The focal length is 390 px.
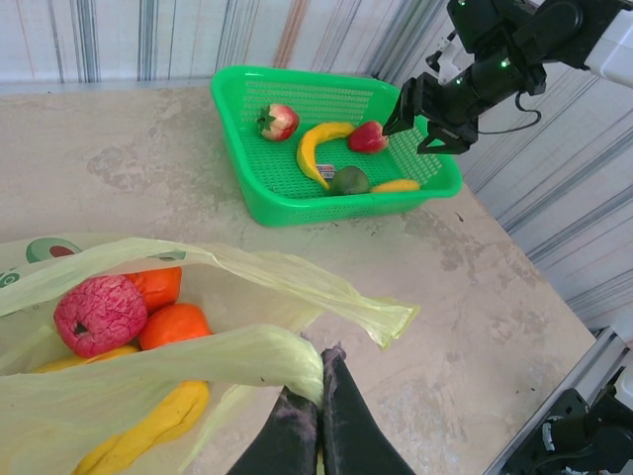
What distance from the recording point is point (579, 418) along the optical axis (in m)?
0.48

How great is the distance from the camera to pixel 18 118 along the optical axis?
0.49m

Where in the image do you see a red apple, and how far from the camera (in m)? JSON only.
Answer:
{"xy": [99, 314], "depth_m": 0.313}

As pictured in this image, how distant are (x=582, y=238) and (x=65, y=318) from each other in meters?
0.81

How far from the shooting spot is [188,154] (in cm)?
56.4

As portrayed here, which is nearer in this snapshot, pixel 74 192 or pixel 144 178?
pixel 74 192

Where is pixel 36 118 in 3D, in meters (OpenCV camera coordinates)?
(-0.365, -0.154, 0.504)

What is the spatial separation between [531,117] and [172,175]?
2.151 feet

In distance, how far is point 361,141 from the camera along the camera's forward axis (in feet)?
2.24

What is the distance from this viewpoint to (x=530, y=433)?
0.51m

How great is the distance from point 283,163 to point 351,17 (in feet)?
1.26

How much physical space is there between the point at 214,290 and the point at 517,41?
1.367 ft

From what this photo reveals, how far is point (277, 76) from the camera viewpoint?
1.949 feet

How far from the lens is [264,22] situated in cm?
68.0

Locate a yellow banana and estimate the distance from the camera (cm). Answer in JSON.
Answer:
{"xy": [148, 430], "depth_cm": 31.4}

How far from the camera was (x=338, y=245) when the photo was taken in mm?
574

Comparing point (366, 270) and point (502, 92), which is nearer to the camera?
point (502, 92)

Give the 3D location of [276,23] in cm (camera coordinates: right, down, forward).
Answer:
(-6.5, -38.4, 69.4)

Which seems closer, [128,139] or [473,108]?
[473,108]
